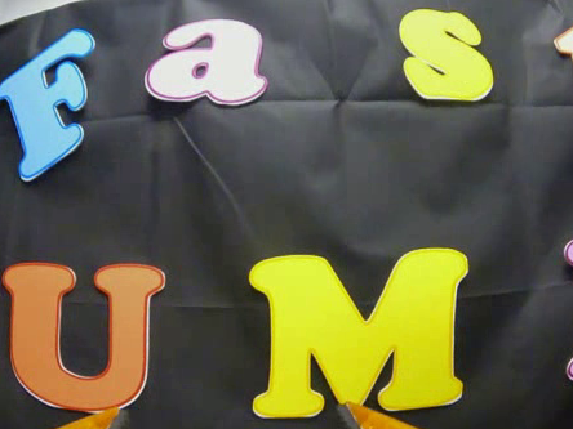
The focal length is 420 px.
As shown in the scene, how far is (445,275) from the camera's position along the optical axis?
567 mm

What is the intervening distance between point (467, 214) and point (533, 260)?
0.143 metres

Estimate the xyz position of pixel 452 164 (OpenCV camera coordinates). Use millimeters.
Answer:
(266, -93, 614)

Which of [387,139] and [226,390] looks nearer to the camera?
[226,390]

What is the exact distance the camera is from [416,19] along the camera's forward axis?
689 millimetres

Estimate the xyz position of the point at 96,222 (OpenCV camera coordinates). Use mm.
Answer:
(-306, 11, 609)

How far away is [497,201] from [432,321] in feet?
0.782

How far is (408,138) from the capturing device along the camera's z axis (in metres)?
0.628

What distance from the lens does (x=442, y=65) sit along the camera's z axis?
2.162ft

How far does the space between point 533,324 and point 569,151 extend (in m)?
0.341

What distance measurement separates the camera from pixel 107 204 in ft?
2.023

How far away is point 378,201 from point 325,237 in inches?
4.01

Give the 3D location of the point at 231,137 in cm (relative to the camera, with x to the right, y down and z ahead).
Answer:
(-8.5, -14.1, 63.7)

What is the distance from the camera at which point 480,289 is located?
0.561 meters

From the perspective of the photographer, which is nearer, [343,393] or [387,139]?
[343,393]

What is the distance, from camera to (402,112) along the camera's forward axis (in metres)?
0.641

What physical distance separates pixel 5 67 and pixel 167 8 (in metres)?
0.384

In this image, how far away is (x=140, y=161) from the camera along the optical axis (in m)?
0.635

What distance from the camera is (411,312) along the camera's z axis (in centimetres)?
55.8

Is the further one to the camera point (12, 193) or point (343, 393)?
point (12, 193)

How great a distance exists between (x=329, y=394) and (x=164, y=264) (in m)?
0.335
